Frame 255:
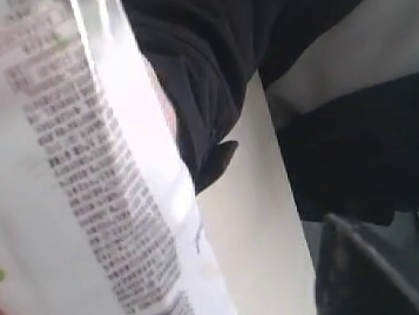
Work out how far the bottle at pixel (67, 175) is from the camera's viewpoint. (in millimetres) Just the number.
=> 112
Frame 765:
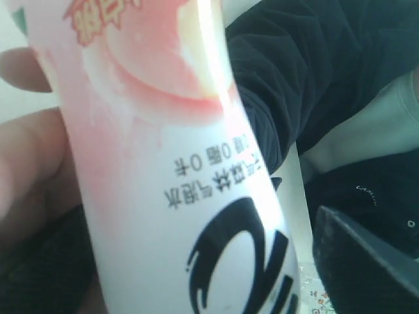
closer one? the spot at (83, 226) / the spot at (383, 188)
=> spot at (83, 226)
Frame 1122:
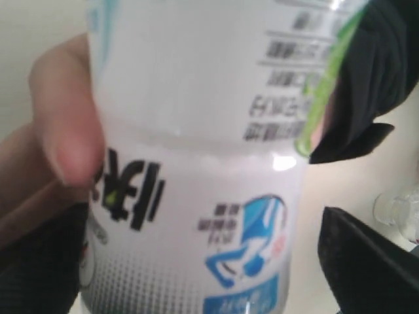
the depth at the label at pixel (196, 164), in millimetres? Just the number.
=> 71
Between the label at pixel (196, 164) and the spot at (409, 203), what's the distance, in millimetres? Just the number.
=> 379
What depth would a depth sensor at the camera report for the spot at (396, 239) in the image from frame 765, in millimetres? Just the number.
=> 556
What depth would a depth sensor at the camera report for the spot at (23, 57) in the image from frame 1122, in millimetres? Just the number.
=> 176
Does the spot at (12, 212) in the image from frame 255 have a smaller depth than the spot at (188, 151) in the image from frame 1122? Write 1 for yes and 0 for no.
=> 0
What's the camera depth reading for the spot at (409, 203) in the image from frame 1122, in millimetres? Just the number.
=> 366
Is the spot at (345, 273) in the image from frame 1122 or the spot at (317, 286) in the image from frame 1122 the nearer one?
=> spot at (345, 273) in the image from frame 1122
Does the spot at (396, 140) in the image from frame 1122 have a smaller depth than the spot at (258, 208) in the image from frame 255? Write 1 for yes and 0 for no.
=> 1
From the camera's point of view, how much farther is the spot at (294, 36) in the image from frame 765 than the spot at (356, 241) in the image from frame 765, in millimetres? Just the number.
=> 290
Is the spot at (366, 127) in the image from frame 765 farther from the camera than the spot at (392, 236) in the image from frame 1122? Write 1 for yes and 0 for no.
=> 1
